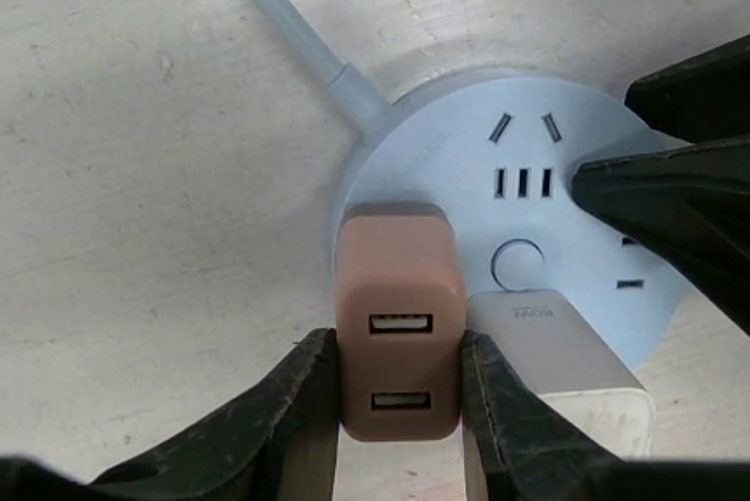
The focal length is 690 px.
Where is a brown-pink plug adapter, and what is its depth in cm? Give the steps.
Pixel: (400, 287)
Edges: (337, 324), (464, 324)
Size in pixels = 464 - 337 = 127 px
Actual size: about 2.5 cm
Depth = focal length * actual size / size in pixels = 690 * 2.5 / 127 = 13.6 cm
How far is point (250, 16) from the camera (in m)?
0.18
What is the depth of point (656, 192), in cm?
15.3
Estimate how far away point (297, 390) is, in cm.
10.1
